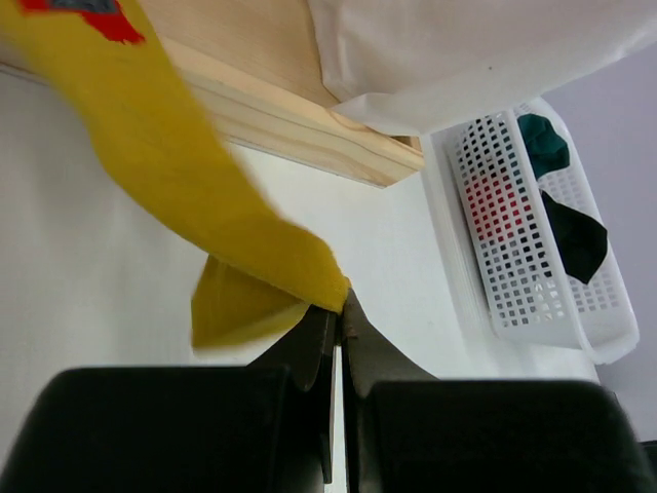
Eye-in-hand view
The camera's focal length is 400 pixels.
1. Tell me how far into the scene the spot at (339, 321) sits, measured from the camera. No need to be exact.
around 11 cm
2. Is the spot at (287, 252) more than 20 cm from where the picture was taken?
no
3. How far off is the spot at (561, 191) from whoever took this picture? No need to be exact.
around 62 cm
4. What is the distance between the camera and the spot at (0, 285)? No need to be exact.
around 18 cm
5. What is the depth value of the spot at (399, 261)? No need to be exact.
around 39 cm
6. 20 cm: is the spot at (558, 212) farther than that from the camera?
yes
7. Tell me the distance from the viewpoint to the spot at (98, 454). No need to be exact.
around 3 cm
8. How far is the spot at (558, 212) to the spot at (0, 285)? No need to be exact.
around 57 cm
